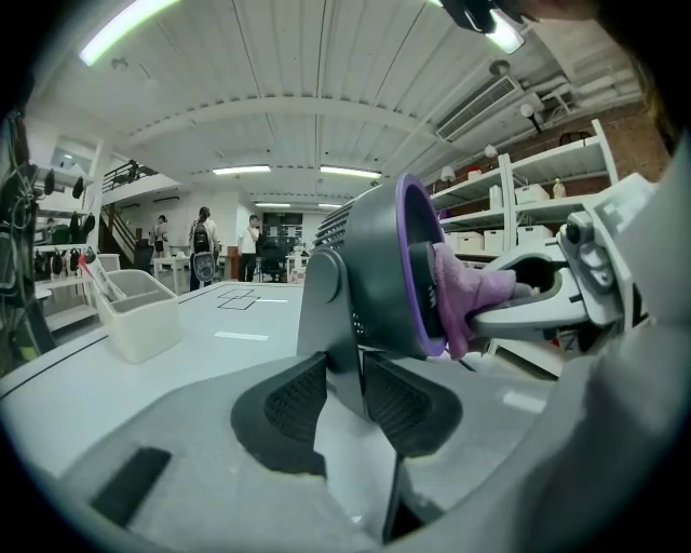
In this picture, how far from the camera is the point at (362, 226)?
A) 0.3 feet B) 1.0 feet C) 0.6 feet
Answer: A
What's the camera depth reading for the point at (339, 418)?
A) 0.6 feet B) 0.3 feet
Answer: B
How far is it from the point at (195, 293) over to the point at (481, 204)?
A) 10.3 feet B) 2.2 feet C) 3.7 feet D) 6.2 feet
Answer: A
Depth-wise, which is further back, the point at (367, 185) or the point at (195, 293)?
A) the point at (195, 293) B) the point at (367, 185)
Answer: B
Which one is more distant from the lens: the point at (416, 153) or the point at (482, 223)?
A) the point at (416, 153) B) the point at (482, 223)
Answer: A
